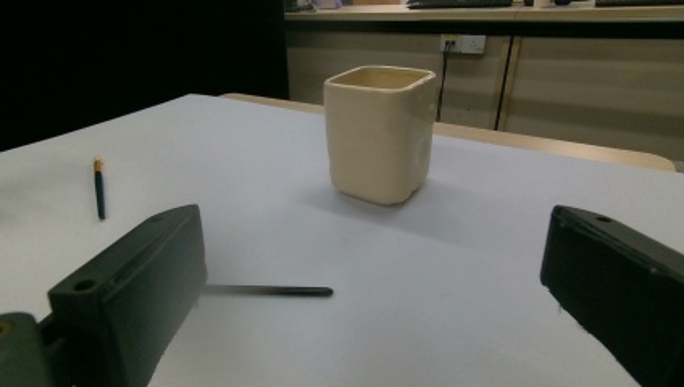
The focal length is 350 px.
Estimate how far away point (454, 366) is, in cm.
18.9
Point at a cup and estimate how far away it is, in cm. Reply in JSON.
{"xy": [378, 97], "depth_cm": 27.1}
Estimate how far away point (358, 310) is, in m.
0.226
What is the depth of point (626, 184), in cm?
33.7
